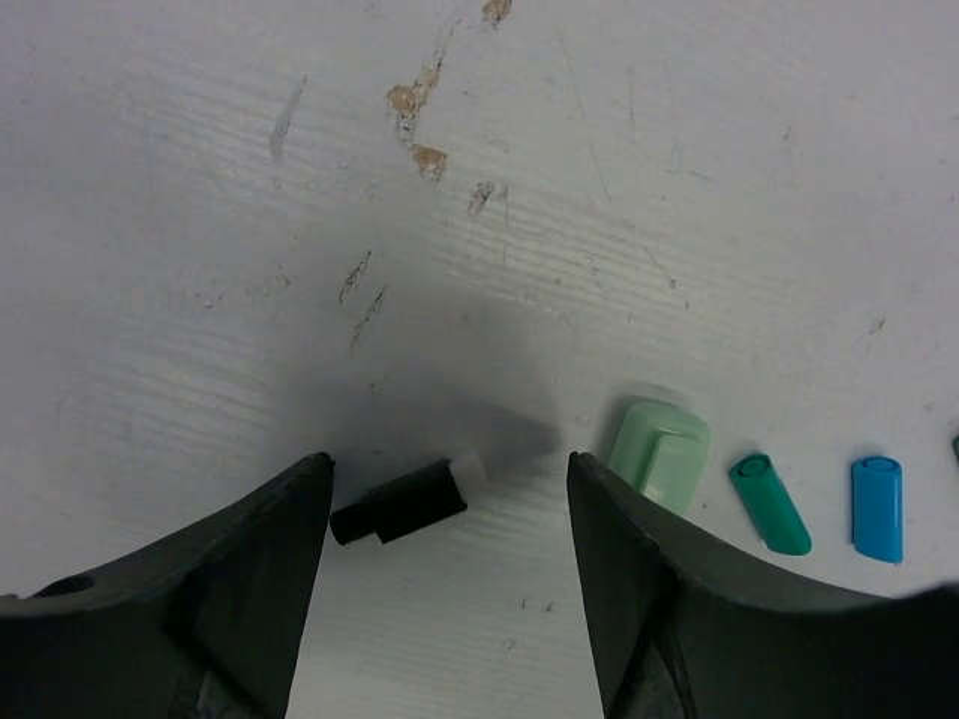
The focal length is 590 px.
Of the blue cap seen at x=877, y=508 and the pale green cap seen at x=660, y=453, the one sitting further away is the blue cap.
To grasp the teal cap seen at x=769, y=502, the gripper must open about 1.3 centimeters.
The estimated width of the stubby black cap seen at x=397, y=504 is 1.4 centimeters.
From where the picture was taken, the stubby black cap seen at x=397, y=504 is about 14.6 centimeters away.
